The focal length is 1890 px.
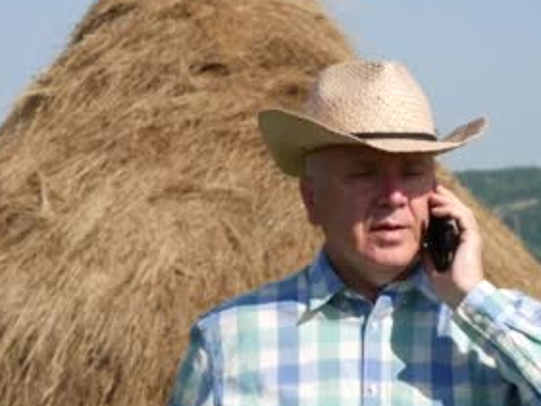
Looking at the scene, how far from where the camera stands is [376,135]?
11.0 feet

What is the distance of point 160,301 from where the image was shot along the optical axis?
7893mm

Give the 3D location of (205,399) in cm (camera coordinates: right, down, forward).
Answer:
(-12, 35, 336)

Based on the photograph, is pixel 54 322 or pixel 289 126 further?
pixel 54 322

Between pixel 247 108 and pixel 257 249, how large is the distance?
38.3 inches

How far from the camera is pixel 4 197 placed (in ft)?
28.4

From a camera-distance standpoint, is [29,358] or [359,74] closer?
[359,74]

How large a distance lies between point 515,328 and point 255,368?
0.48m

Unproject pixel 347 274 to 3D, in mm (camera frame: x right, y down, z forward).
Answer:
(137, 126, 3358)

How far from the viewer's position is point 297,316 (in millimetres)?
3345

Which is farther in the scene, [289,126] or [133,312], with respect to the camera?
[133,312]

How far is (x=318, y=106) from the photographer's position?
11.4ft

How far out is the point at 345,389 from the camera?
3262 mm

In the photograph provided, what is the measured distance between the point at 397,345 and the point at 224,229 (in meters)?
4.88

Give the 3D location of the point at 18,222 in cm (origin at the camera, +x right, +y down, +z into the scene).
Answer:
(-113, 9, 857)

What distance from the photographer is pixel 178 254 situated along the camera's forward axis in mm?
7997

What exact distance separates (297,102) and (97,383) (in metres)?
1.75

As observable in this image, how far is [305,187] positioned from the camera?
350cm

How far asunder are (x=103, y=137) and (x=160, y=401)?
5.07 feet

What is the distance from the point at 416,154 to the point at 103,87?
5.69 metres

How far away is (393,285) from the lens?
3307 millimetres
